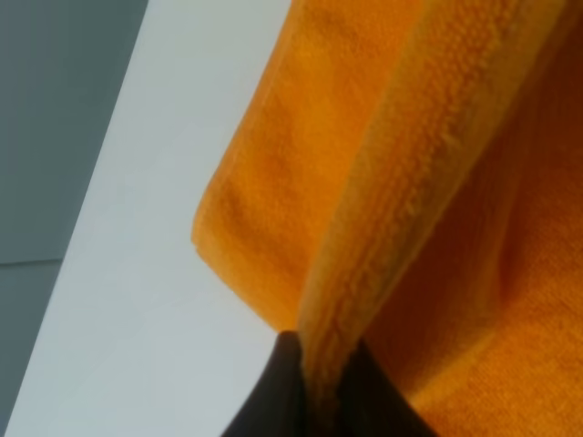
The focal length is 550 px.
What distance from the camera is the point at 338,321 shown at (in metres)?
0.098

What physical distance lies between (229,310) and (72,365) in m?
0.125

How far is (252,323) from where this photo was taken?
0.238 m

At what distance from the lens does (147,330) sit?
0.279 m

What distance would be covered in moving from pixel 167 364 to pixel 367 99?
0.162 meters

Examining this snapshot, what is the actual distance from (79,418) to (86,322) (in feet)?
0.177

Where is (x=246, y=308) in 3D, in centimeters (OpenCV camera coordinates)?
(-1.9, 4.0, 24.1)

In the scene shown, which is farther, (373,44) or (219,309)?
(219,309)

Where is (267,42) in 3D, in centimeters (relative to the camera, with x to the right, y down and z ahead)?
(-1.0, -7.3, 23.3)

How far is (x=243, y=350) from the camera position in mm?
242

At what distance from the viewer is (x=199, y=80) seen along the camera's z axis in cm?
25.8

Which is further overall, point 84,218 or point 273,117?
point 84,218

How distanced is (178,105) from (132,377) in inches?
5.50

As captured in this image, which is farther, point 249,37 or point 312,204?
point 249,37

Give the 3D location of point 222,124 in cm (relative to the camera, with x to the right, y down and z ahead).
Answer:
(-3.1, -4.1, 24.9)

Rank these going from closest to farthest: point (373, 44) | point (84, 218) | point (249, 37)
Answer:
point (373, 44)
point (249, 37)
point (84, 218)

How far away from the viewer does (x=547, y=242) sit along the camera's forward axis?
0.526 feet

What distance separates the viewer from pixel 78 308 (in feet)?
1.025

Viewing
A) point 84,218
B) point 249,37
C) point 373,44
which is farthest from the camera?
point 84,218

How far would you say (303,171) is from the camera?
0.204 m

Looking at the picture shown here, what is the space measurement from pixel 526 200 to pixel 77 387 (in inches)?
10.26

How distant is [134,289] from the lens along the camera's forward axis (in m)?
0.285
